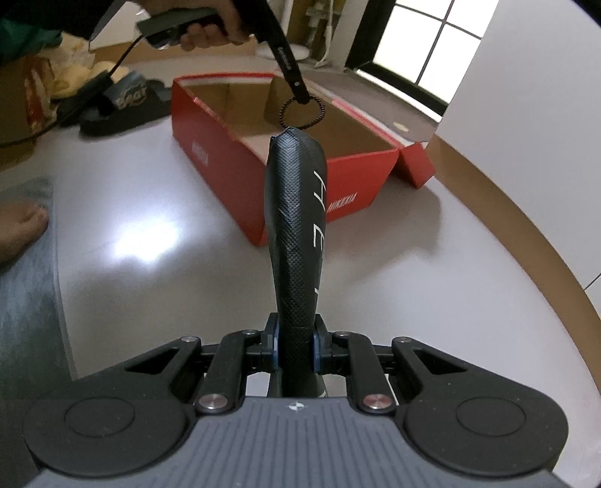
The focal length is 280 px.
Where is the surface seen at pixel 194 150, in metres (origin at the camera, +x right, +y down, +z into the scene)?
(-0.141, -0.134, 0.350)

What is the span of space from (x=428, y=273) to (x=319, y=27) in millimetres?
1297

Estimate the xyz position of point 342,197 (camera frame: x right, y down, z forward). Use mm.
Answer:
(54, -59, 321)

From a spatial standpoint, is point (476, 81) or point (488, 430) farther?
point (476, 81)

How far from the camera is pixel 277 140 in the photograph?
0.344ft

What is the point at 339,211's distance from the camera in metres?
0.350

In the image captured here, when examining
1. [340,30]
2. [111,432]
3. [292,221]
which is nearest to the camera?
[111,432]

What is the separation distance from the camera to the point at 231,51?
0.916m

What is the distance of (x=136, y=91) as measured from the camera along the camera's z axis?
375 mm

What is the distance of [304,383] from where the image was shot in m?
0.096

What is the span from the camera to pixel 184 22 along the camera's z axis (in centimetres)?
20.7

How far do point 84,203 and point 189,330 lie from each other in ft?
0.738

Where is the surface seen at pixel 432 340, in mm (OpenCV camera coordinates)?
(160, 108, 283)

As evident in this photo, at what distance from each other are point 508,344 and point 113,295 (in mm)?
509

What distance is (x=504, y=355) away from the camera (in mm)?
291

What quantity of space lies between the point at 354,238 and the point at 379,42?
1.098 meters

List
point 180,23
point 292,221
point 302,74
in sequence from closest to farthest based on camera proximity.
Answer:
1. point 292,221
2. point 180,23
3. point 302,74

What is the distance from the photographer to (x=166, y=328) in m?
0.222

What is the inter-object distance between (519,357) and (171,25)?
633 mm

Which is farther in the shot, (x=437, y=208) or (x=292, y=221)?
(x=437, y=208)

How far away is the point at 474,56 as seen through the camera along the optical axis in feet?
1.115

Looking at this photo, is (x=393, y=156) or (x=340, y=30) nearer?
(x=393, y=156)

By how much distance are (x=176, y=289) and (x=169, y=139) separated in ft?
0.917
